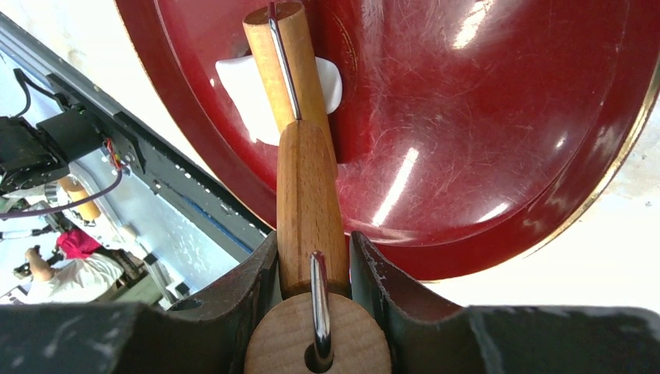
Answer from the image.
- Ranking the dough seen at 237,93 and the rolling pin seen at 307,187 by distance from the camera, which comes out farther?
= dough
- The spot at pixel 445,171 — depth in cm? Number only.
= 18.4
- Tell me the distance from the camera to the spot at pixel 617,121. Give it in cm. Number only.
= 11.5
- Next: the spot at pixel 492,95 or the spot at pixel 208,72, which is closer to the camera?
= spot at pixel 492,95
- How far is the spot at pixel 273,236 from where the picture was taken in cm? Number only.
= 13.0
- How far away from the viewer does the spot at pixel 602,273 sit in cm? Number only.
= 16.6
- Could you tell me how far apart the dough seen at 237,93 and the rolling pin seen at 307,187 really are in cm? Number only.
= 11.7
- What's the camera depth reading for the spot at pixel 255,202 in cm? Number only.
= 30.1
